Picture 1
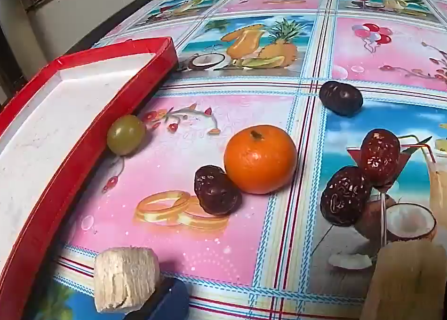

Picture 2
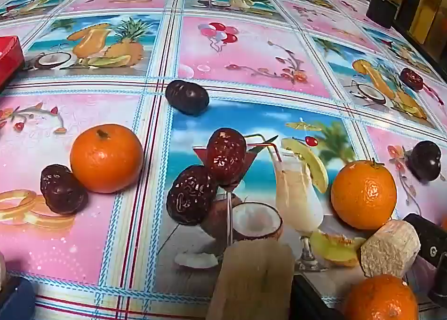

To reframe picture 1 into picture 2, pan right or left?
right
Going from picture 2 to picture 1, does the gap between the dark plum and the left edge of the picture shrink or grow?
grow
